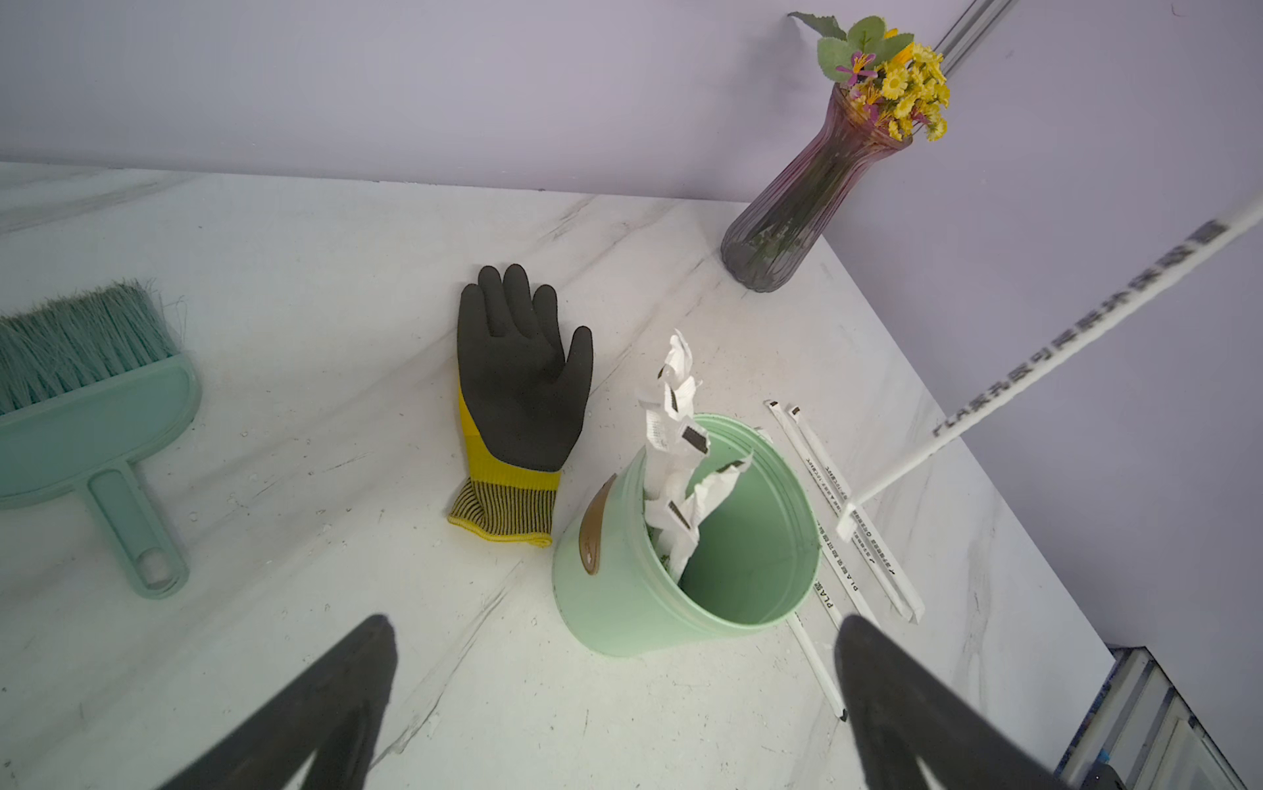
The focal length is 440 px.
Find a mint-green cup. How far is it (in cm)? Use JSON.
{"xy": [625, 607], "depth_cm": 23.2}
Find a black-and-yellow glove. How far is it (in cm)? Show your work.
Pixel: (523, 388)
Edge pixels: (515, 541), (528, 281)
Span in pixels = sqrt((528 - 515)^2 + (541 - 281)^2) = 260 px
Real span ≈ 22.2 cm
Depth = focal length * real span / span in pixels = 440 * 22.2 / 260 = 37.6 cm
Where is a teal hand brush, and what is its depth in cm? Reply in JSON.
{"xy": [99, 382], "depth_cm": 26.9}
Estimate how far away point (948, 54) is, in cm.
61.5
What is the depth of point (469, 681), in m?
0.277
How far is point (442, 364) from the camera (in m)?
0.372
